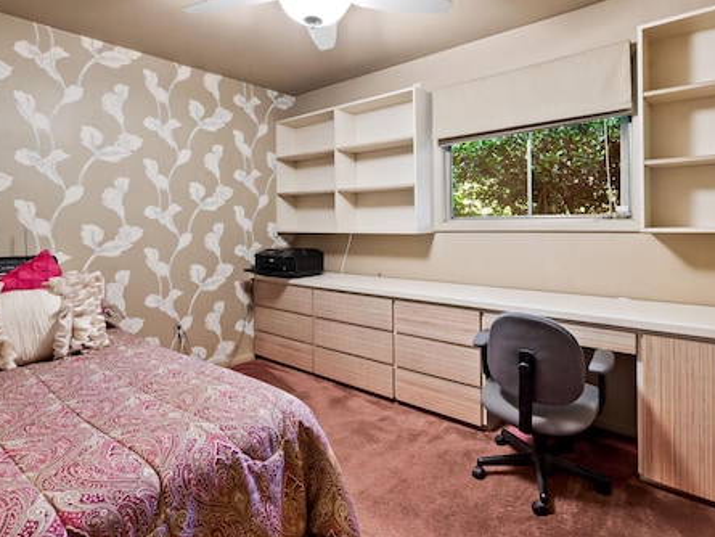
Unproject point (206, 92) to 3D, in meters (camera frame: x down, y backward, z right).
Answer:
(-1.42, -3.47, -1.21)

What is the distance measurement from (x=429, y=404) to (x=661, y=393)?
49.5 inches

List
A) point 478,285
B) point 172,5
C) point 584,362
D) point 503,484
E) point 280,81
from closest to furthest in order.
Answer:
point 584,362 → point 503,484 → point 172,5 → point 478,285 → point 280,81

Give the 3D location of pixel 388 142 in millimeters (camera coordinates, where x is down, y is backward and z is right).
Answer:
(-940, -3156, 234)

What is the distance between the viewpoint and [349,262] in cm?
379

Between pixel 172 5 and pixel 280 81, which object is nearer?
pixel 172 5

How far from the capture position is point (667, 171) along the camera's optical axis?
7.16 feet

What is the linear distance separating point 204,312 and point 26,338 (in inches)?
68.7

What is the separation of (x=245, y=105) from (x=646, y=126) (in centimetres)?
301

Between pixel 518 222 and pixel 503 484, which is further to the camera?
pixel 518 222

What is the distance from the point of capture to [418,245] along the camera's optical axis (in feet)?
10.8

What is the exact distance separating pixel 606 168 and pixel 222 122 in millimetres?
2883

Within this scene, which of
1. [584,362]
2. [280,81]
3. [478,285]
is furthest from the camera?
[280,81]

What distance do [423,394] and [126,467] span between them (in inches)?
76.7

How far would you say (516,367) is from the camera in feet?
5.91

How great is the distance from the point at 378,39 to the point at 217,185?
1721mm

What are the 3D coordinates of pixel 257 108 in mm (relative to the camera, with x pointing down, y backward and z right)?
(-1434, -3838, -879)

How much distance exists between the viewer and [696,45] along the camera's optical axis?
6.69 feet

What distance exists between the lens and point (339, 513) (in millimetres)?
1335

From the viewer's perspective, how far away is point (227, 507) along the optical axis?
115 cm

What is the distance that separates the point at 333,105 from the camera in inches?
149

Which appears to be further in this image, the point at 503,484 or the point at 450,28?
the point at 450,28

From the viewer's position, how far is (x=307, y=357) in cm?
345
